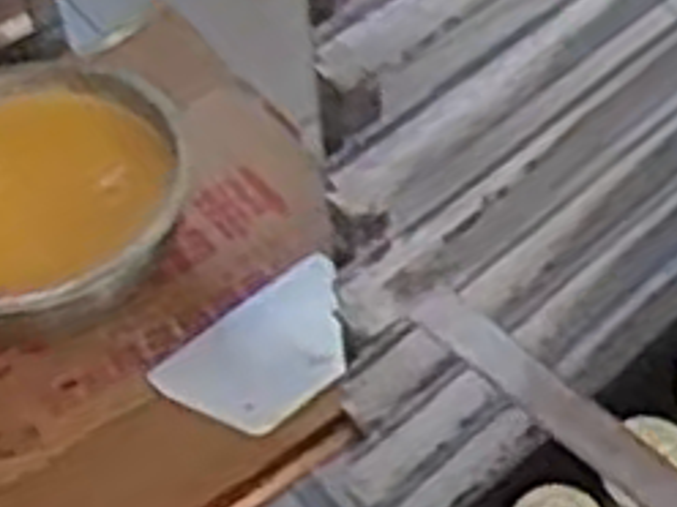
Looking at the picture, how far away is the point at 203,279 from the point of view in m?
1.20

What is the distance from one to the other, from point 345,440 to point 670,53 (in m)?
0.33

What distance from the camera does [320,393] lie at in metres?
1.12

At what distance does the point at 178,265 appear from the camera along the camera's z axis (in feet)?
3.96

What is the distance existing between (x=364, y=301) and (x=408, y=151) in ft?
0.31

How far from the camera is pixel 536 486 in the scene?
1.24 meters

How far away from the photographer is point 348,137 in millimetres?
865

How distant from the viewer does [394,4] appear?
32.06 inches

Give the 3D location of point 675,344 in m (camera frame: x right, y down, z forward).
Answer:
(0.268, 0.074, 1.298)

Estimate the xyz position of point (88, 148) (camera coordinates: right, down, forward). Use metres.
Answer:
(-0.176, -0.076, 1.208)

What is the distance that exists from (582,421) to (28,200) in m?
0.46

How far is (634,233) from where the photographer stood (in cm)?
114.3

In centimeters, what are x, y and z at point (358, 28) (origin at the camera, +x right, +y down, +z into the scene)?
(1.0, -11.2, 81.8)

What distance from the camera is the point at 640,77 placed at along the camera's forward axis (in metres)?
1.03

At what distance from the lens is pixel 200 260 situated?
1204mm
